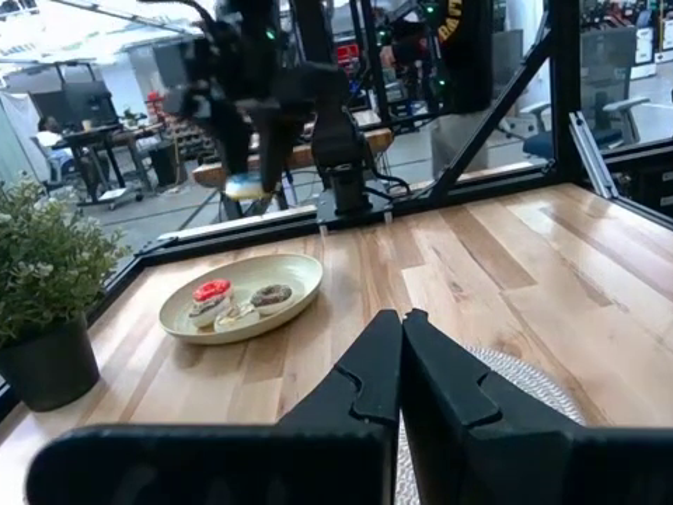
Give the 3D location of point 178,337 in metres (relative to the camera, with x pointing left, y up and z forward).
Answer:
(0.169, -0.091, 0.497)

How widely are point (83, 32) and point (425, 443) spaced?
4590 mm

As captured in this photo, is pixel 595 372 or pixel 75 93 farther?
pixel 75 93

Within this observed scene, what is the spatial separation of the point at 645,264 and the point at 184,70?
49.0 centimetres

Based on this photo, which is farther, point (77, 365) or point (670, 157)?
point (670, 157)

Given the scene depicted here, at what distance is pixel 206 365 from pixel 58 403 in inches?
5.58

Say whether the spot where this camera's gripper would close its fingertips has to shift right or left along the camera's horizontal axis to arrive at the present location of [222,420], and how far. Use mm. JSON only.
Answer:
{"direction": "left", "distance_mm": 111}

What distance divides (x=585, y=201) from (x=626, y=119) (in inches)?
84.71

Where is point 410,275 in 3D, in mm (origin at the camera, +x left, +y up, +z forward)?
(-92, -29, 562)

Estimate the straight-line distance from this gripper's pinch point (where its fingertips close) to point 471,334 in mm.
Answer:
329

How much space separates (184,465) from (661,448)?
38 millimetres

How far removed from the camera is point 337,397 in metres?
0.065

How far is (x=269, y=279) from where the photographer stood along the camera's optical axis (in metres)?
0.634

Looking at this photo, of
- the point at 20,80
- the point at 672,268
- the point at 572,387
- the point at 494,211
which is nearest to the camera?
the point at 572,387

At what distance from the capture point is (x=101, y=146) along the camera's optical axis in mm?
4025

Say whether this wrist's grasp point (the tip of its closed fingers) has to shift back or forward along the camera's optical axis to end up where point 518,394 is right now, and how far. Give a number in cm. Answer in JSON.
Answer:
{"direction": "back", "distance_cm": 4.3}

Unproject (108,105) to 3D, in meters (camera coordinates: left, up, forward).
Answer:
(1.924, 1.240, 3.952)

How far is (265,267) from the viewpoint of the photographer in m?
0.657

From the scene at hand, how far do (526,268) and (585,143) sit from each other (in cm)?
32.1

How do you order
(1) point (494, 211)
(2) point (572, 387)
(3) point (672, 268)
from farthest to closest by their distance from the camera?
(1) point (494, 211), (3) point (672, 268), (2) point (572, 387)

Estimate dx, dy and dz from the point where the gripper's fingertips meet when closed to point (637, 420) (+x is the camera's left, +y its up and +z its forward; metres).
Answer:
(-0.178, -0.089, 0.171)

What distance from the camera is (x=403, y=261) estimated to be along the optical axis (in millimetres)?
609

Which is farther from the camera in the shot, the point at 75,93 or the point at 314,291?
the point at 75,93

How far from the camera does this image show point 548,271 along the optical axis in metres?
0.495

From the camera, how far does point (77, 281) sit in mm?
420

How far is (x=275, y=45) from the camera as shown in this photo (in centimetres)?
40.0

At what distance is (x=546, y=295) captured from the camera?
0.448 meters
